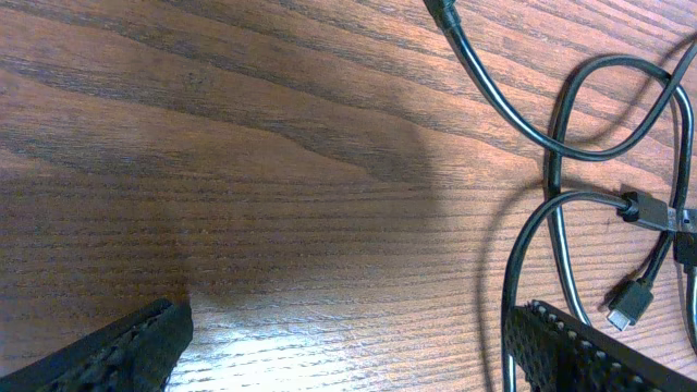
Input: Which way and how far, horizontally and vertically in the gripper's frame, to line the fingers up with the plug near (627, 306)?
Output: 135 millimetres to the right; 50 millimetres down
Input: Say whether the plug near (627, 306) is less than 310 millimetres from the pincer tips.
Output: yes
